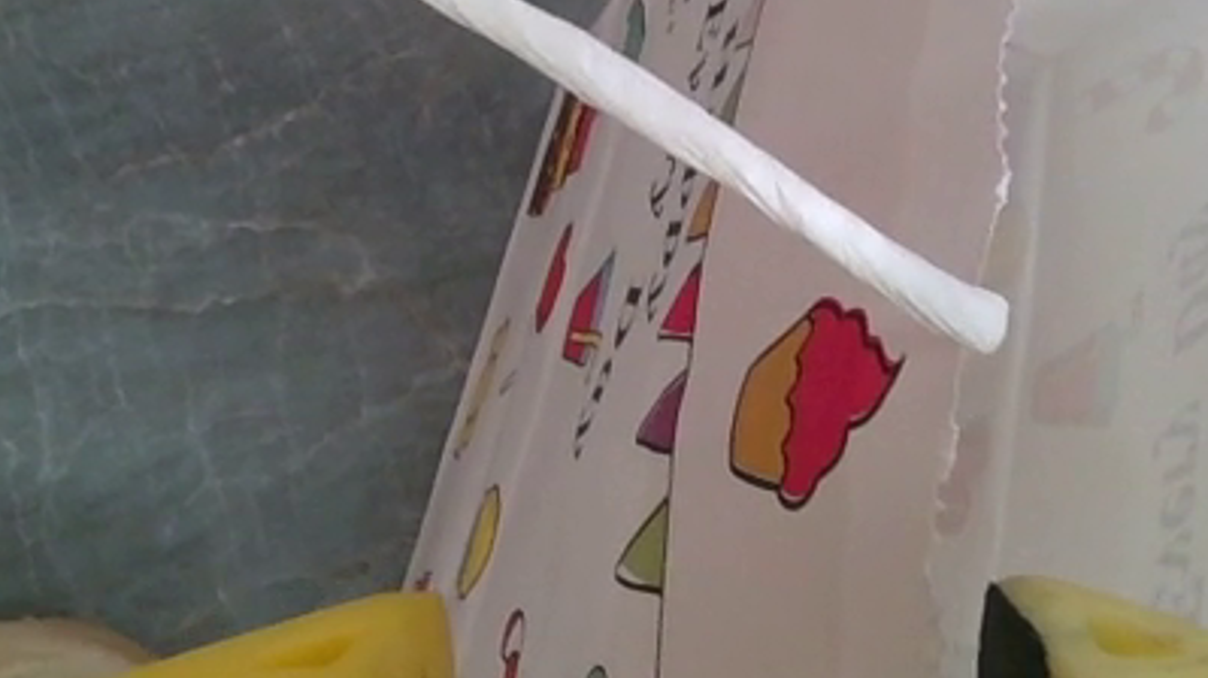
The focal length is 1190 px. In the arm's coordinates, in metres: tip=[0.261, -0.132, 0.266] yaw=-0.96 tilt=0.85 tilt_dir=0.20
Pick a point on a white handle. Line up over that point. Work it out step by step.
White handle: pixel (958, 313)
Spot straight below the gripper: (332, 608)
Gap right in the image ≈ 0.016 m
Gap up in the image ≈ 0.025 m
Image right, in the arm's axes = (cos(yaw), sin(yaw)) = (cos(-0.96), sin(-0.96)) = (0.574, -0.819)
Image up, in the arm's axes = (-sin(yaw), cos(yaw)) = (0.819, 0.574)
Move = gap right × image right + gap up × image up = 0.016 × (0.574, -0.819) + 0.025 × (0.819, 0.574) = (0.030, 0.001) m
Goal = tip + move = (0.261, -0.132) + (0.030, 0.001) = (0.291, -0.131) m
Length of the move = √(0.030² + 0.001²) = 0.030 m
Lined up already (within 0.02 m)? 0.030 ≥ 0.02, so no
